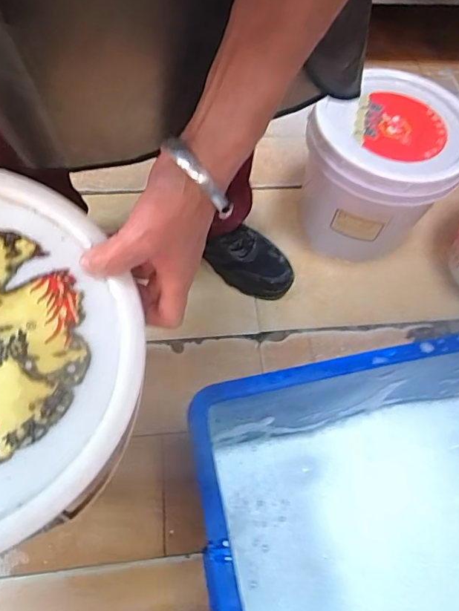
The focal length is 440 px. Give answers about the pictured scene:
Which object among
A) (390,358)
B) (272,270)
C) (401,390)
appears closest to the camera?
(390,358)

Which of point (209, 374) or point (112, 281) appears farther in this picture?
point (209, 374)

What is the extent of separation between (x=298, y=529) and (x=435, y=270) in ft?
1.83

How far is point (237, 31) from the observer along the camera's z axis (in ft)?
0.89

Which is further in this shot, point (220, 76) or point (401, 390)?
point (401, 390)

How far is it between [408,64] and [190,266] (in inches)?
45.75

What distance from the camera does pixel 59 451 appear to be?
278 mm

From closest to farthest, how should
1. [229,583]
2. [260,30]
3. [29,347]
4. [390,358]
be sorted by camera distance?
[260,30] → [29,347] → [229,583] → [390,358]

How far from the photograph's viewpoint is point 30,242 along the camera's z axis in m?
0.30

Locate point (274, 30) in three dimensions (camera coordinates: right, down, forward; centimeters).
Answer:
(2.7, -16.6, 25.5)

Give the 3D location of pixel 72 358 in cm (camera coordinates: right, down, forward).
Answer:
(-10.3, 3.4, 29.4)

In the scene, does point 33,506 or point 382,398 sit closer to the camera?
point 33,506

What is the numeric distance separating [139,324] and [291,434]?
0.35 m

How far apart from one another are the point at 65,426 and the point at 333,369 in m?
0.26

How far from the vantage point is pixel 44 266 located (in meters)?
0.30

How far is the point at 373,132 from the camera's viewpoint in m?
0.64

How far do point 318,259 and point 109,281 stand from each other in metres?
0.54

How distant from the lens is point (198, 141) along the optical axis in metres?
0.28

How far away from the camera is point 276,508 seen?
0.56 metres

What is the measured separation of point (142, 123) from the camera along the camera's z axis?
1.510 feet

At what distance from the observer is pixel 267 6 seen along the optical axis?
0.837 feet

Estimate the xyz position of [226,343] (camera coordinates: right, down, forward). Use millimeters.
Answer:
(-5, 58, 703)

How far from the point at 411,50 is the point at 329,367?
44.29 inches
